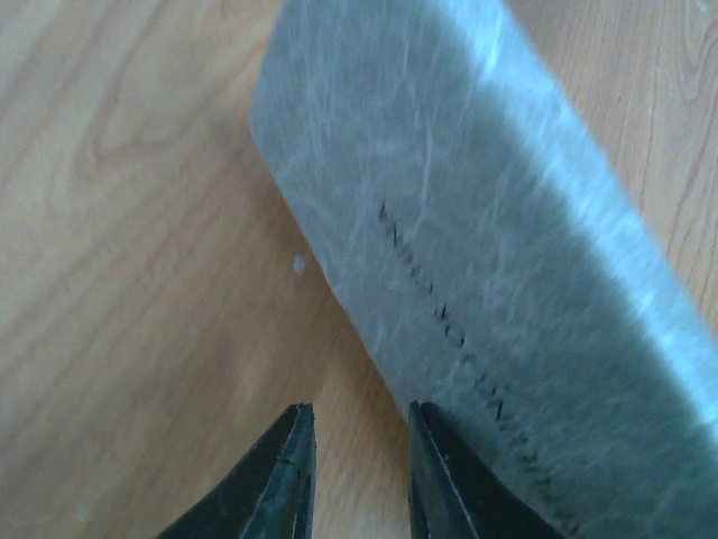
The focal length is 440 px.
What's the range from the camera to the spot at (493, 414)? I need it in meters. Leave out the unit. 0.084
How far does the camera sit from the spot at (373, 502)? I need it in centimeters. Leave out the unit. 11.8
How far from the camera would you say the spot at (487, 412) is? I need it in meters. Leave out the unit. 0.085
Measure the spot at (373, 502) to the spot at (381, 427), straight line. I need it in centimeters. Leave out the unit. 1.9
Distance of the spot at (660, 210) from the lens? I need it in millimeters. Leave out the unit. 184
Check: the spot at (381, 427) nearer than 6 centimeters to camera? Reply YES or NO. NO
